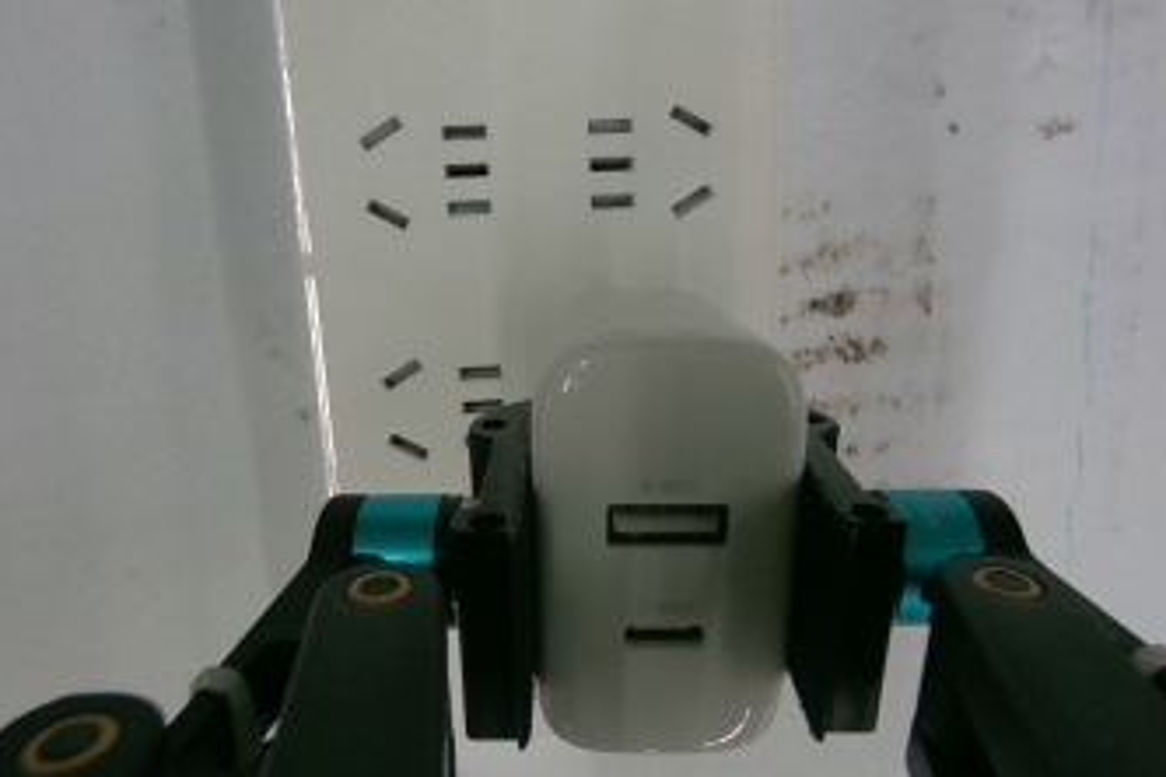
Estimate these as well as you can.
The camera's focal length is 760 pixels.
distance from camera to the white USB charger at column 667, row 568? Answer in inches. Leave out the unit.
3.4

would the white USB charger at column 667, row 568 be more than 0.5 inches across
yep

